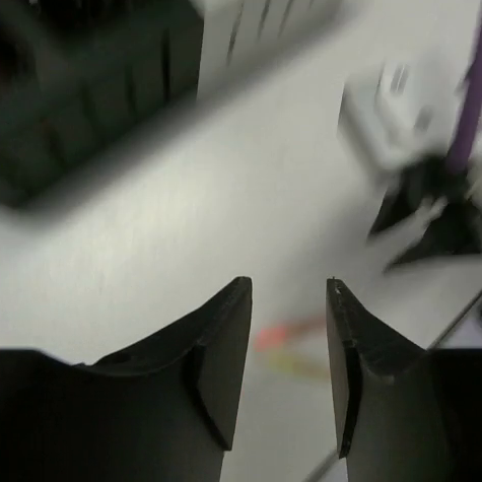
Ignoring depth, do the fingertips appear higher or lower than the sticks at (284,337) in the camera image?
In the camera image, the fingertips appear higher than the sticks at (284,337).
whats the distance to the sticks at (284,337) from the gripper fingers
I estimate 0.239 meters.
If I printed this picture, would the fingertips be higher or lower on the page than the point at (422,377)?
In the picture, the fingertips appear higher than the point at (422,377).
